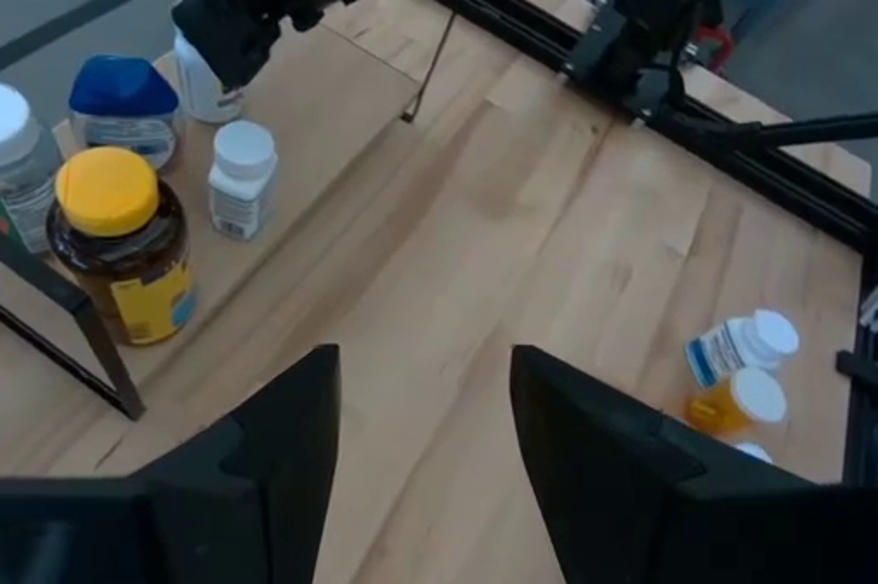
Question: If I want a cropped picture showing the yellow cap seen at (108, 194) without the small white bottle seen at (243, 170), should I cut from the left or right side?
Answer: right

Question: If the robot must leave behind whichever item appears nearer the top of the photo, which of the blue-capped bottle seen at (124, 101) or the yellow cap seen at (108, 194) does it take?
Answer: the yellow cap

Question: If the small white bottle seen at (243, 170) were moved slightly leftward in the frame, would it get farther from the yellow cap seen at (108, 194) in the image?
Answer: no

